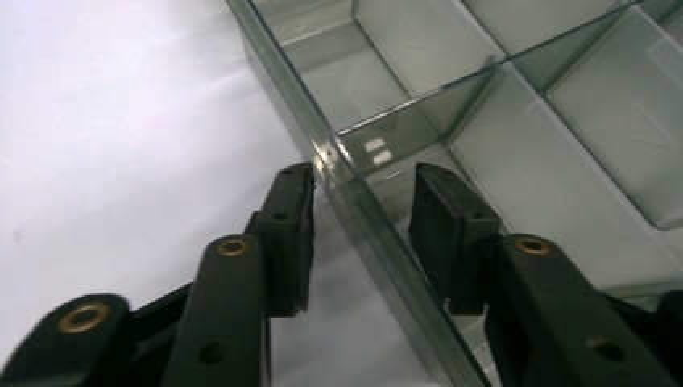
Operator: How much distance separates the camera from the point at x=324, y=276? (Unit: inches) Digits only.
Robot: 4.1
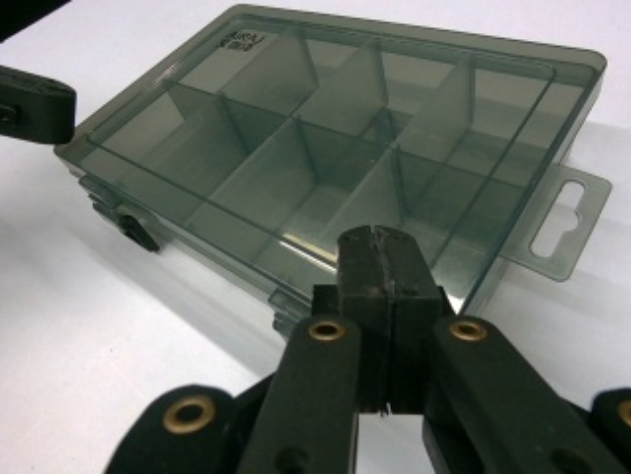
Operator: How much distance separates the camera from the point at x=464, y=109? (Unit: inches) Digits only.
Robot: 7.5
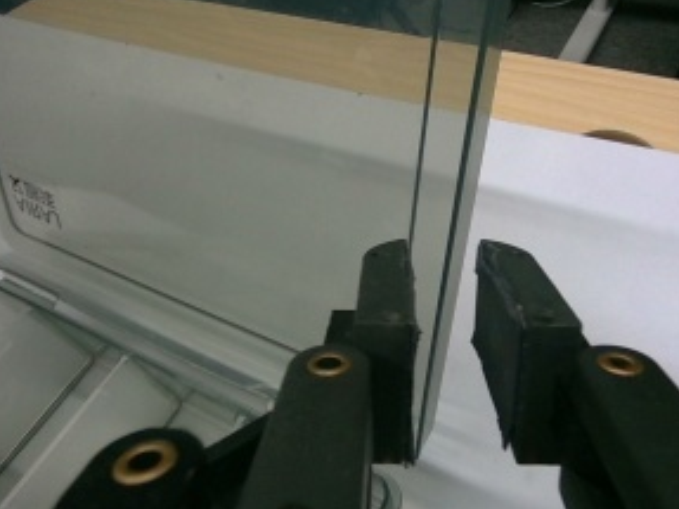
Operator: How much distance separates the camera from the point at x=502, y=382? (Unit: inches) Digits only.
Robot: 3.2
